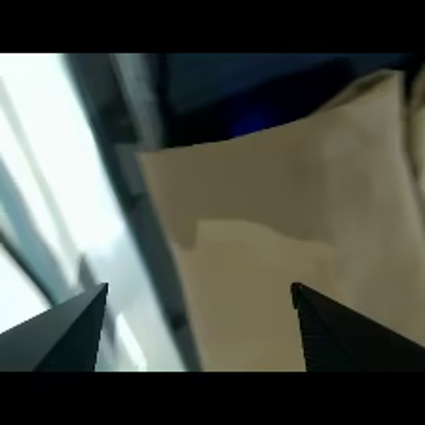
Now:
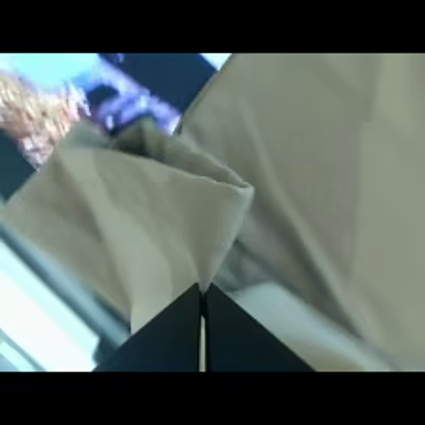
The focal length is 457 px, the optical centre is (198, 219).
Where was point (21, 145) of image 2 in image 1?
out of view
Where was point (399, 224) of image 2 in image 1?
out of view
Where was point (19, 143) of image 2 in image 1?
out of view
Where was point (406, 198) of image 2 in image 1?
out of view
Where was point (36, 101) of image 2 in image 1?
out of view
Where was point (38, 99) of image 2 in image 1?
out of view
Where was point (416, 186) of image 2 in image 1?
out of view
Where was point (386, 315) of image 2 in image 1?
out of view
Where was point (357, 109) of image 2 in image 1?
out of view
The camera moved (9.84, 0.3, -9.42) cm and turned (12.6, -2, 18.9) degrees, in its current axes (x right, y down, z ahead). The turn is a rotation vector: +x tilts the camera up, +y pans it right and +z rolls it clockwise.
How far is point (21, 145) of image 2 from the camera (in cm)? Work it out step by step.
Match in image 1: out of view, so can't triangulate
Depth by eye: about 30.4 cm
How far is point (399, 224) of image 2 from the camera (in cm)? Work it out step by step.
Match in image 1: out of view, so can't triangulate
Depth by eye: about 35.2 cm
